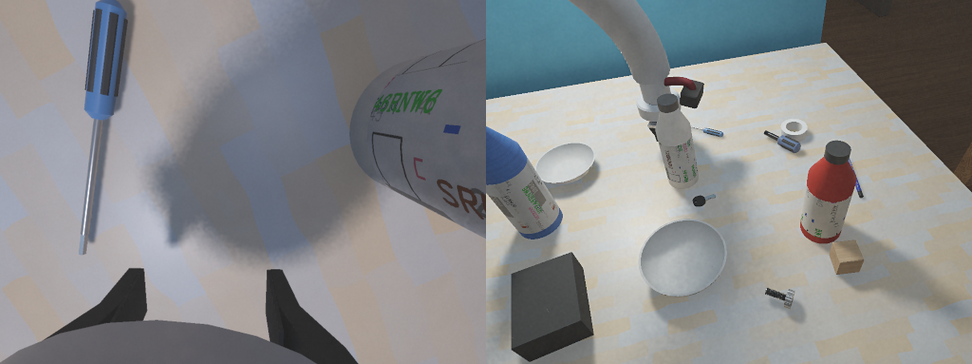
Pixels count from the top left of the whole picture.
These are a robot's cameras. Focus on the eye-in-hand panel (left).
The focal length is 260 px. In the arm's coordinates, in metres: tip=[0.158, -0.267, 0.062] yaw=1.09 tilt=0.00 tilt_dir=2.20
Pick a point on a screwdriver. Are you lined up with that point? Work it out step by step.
Screwdriver: pixel (101, 88)
Going straight down, the gripper lands at: (212, 250)
Offset right in the image ≈ -0.039 m
Offset up in the image ≈ 0.072 m
Image right, in the arm's axes = (cos(yaw), sin(yaw)) = (cos(1.09), sin(1.09)) = (0.462, 0.887)
Image up, in the arm's axes = (-sin(yaw), cos(yaw)) = (-0.887, 0.462)
Move = offset right × image right + offset up × image up = -0.039 × (0.462, 0.887) + 0.072 × (-0.887, 0.462) = (-0.082, -0.001) m
Target = tip + move = (0.158, -0.267) + (-0.082, -0.001) = (0.076, -0.268) m
Distance to move = √((-0.082)² + (-0.001)²) = 0.082 m
Lined up (within 0.02 m)? 0.082 ≥ 0.02, so no
